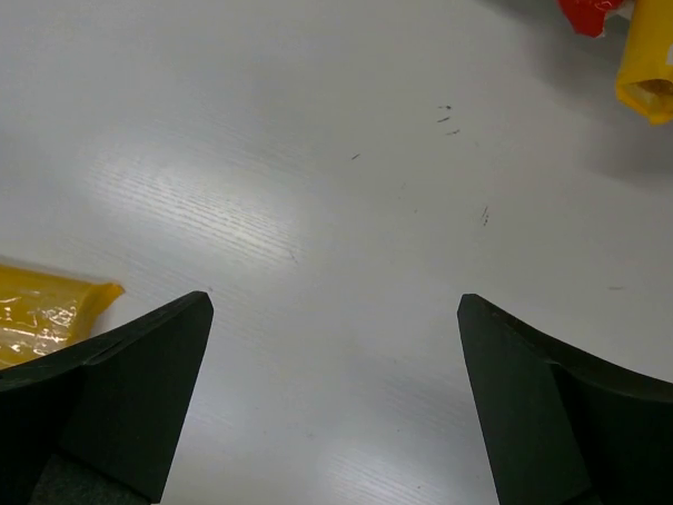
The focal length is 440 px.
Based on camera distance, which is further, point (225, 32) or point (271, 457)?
point (225, 32)

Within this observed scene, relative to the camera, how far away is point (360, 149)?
1.175 feet

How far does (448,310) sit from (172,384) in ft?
0.863

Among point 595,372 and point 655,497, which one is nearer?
point 655,497

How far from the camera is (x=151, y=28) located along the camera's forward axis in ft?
1.227

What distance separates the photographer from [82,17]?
378 millimetres

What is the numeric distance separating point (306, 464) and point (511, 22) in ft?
1.313

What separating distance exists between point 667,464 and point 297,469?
330 mm

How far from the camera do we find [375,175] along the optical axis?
35.6 centimetres

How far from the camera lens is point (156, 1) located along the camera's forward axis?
0.376 m

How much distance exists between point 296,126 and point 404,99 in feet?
0.304

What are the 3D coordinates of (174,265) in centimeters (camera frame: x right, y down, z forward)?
(-13.2, 1.0, 35.9)

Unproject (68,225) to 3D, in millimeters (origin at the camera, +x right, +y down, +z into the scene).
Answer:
(-222, -23, 365)

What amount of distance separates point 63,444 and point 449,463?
32.3 centimetres

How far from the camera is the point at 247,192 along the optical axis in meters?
0.360

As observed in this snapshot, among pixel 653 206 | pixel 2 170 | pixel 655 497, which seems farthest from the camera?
pixel 2 170

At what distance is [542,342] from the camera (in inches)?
3.84

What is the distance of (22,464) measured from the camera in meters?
0.068

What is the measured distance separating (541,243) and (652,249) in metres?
0.091

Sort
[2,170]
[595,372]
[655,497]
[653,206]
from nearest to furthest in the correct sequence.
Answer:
[655,497] → [595,372] → [653,206] → [2,170]

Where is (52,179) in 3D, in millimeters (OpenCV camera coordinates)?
(-237, -61, 368)

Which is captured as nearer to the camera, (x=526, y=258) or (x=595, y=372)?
(x=595, y=372)

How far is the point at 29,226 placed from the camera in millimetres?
367
